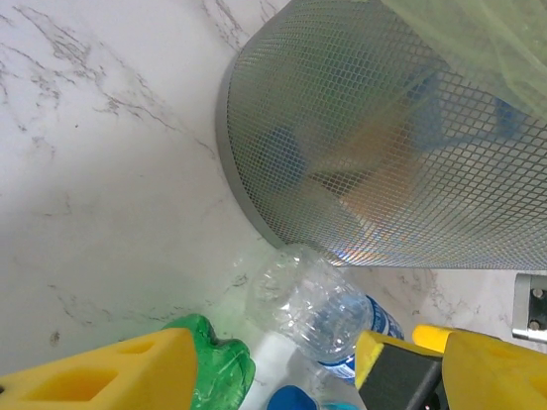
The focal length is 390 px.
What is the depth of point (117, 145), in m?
0.234
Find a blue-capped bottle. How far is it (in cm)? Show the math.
Position in the image: (302, 299)
Edge pixels: (299, 347), (348, 281)
Size in the image = √((348 − 299)² + (347 − 281)²) = 82 px
Real size ≈ 6.0 cm
Depth = focal length × real size / size in the image = 390 × 6.0 / 82 = 28.5 cm
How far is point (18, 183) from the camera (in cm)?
19.8
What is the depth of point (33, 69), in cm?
20.9
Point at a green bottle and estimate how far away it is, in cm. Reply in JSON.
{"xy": [225, 364], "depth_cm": 20.4}
